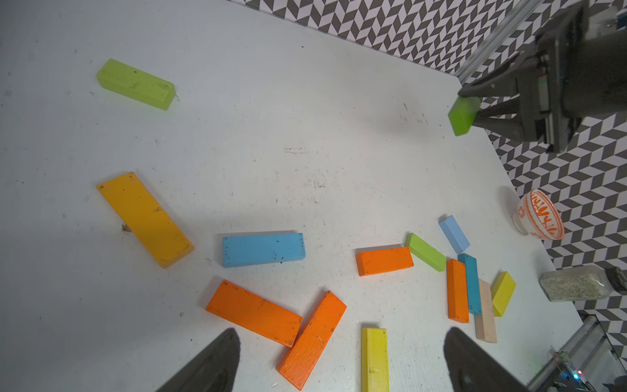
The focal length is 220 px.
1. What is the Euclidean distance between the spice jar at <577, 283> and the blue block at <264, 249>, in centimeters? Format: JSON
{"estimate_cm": 57.8}
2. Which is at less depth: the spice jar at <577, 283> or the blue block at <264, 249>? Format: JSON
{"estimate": "blue block"}
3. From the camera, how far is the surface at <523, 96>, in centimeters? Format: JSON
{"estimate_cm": 20.4}
